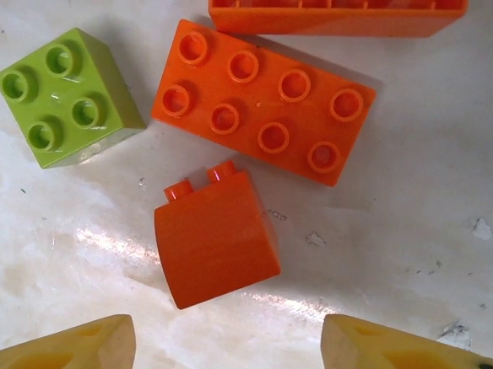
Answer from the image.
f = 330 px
Input: If a box is put right beside the lime-green four-stud brick seen at 66,97 on its right-hand side in the picture, is it horizontally closer to the small orange brick seen at 216,244 than the lime-green four-stud brick seen at 66,97 is?
Output: yes
Input: Which is horizontally closer to the image's right edge, the orange eight-stud brick seen at 264,114 or the lime-green four-stud brick seen at 66,97?
Output: the orange eight-stud brick
